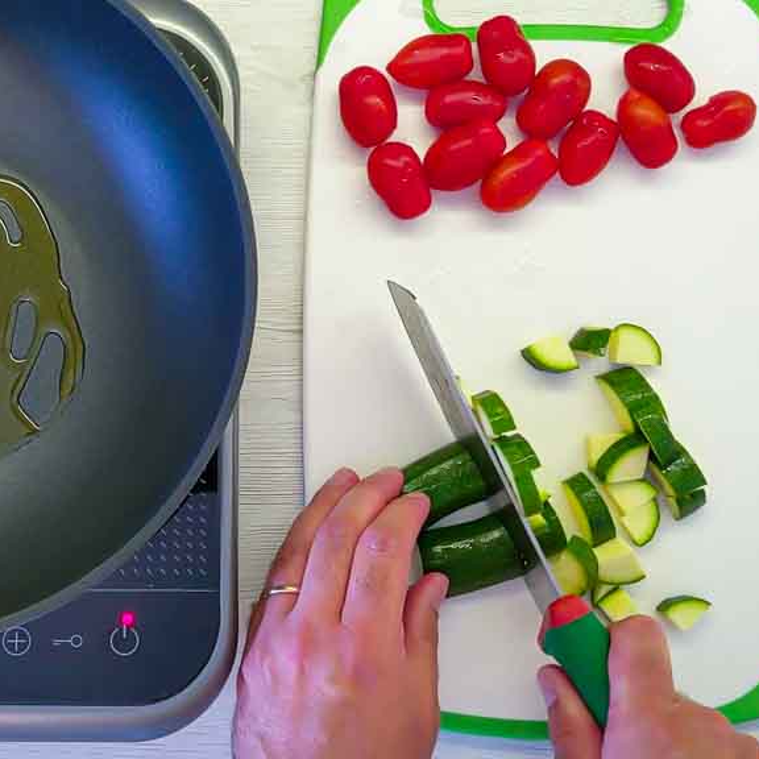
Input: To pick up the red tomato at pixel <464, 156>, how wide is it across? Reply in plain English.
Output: From the image, the width of the red tomato at pixel <464, 156> is estimated at 29 mm.
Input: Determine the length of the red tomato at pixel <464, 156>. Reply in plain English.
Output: Tip to tip, the red tomato at pixel <464, 156> measures about 43 mm.
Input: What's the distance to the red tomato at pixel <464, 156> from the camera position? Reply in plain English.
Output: From the lens, the red tomato at pixel <464, 156> is about 709 mm away.
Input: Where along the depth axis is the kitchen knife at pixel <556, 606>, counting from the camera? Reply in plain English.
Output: Measured from the camera, the kitchen knife at pixel <556, 606> is 667 mm away.
